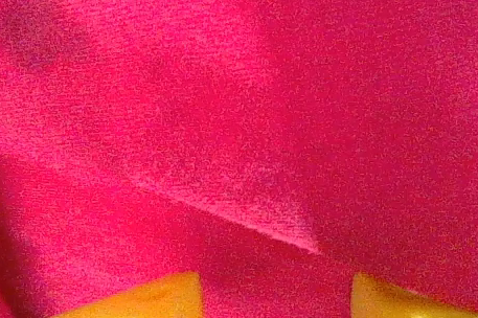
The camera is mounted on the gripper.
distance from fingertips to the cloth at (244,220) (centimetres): 2.0
